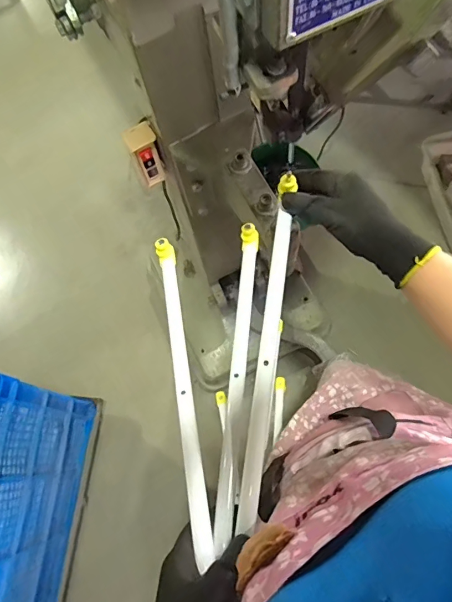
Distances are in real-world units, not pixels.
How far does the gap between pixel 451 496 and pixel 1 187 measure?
2140 millimetres

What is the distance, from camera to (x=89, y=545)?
1.31 metres

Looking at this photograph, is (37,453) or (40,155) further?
(40,155)

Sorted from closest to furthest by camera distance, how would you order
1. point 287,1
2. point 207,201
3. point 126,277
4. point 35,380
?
point 287,1 < point 207,201 < point 35,380 < point 126,277

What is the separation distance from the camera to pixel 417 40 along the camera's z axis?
0.920 feet

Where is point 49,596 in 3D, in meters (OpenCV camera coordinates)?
(-0.483, 0.807, 1.161)

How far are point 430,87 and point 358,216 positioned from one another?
177.9 centimetres

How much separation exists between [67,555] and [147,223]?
1189mm

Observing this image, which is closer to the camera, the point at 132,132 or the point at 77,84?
the point at 132,132

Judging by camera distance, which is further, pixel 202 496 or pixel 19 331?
pixel 19 331

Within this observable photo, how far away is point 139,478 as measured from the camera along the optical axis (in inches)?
55.00

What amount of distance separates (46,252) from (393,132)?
158.2 centimetres

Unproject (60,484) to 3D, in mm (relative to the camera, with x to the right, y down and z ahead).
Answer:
(-453, 502, 1162)

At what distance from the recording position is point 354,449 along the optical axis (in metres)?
0.40

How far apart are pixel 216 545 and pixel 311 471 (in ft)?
0.34

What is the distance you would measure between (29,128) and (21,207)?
0.37m

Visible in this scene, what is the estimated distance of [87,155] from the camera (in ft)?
6.56

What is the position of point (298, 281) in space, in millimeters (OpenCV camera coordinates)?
(238, -65, 1401)

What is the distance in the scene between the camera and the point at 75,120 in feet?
6.55

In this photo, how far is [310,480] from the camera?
1.220ft

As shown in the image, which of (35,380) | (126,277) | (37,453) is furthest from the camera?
(126,277)

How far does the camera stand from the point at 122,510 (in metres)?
1.36

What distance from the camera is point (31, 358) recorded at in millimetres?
1469
